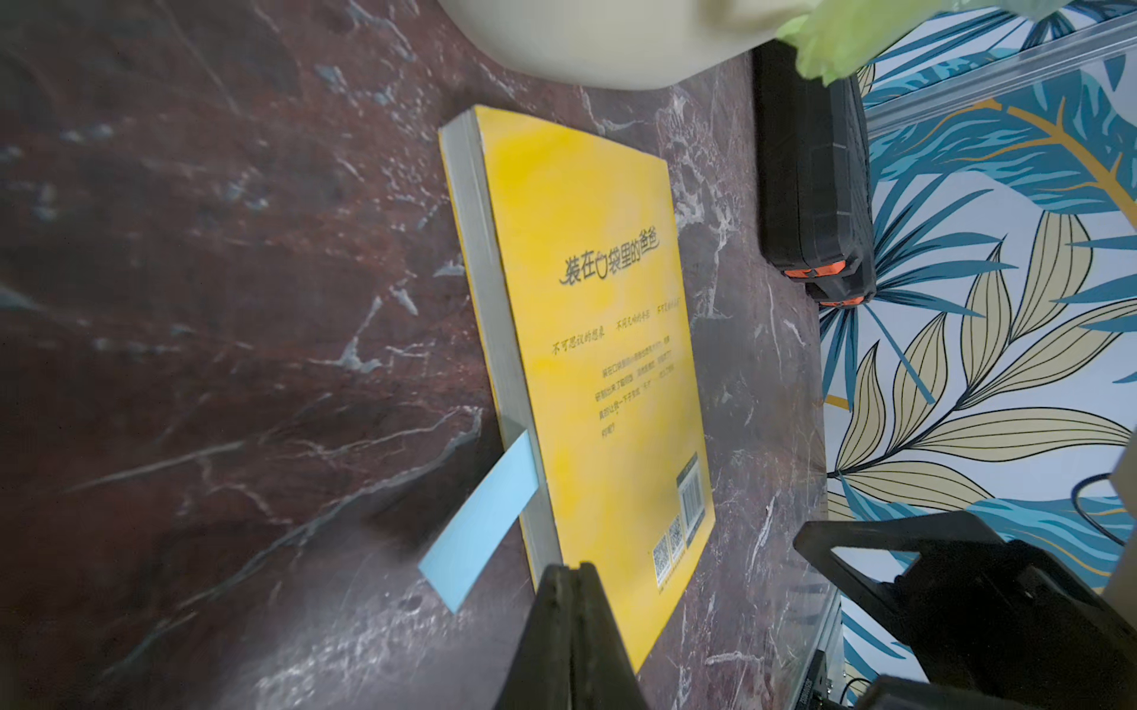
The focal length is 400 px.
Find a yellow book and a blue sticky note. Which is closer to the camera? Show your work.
Yellow book: at (562, 200), depth ~ 14.8 cm
Blue sticky note: at (452, 565), depth ~ 11.3 cm
Comparison: 11.3 < 14.8
Answer: blue sticky note
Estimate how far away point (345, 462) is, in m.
0.105
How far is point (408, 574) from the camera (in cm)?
11.7
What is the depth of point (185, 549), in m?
0.081
